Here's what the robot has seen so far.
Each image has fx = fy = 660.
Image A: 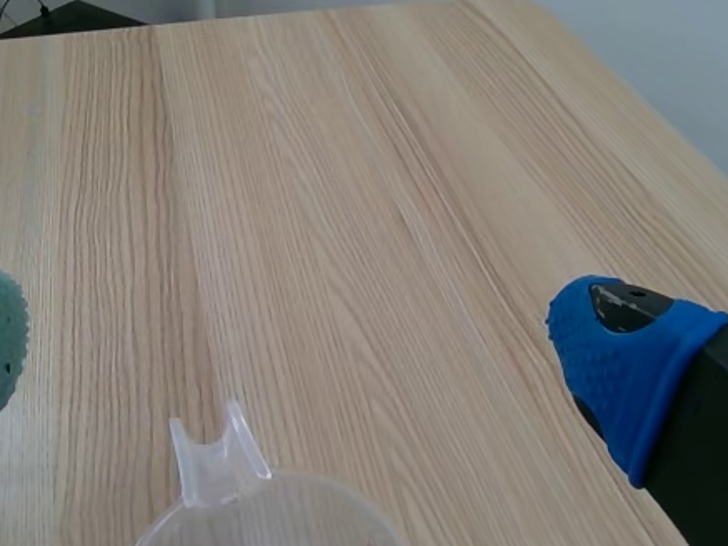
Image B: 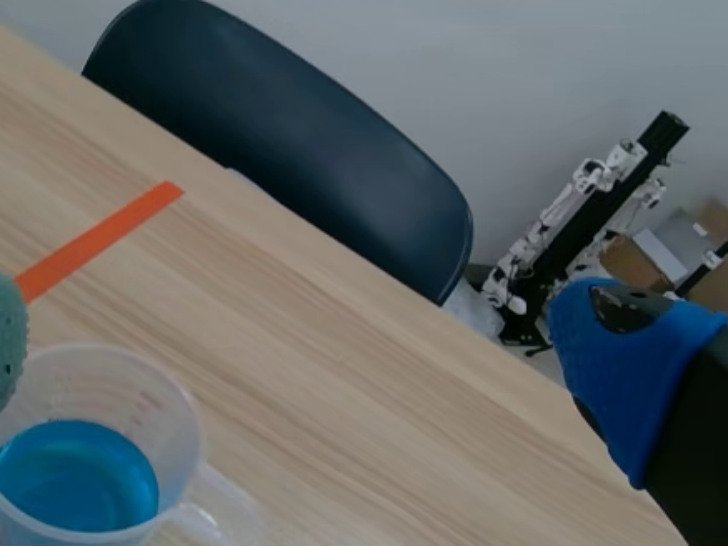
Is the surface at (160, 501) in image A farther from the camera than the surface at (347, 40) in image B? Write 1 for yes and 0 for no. 0
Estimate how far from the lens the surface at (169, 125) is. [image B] Roughly 662 mm
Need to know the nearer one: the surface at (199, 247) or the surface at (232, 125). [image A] The surface at (199, 247)
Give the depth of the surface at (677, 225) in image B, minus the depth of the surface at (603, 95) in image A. 1625 mm
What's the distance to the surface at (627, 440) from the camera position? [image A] Roughly 98 mm
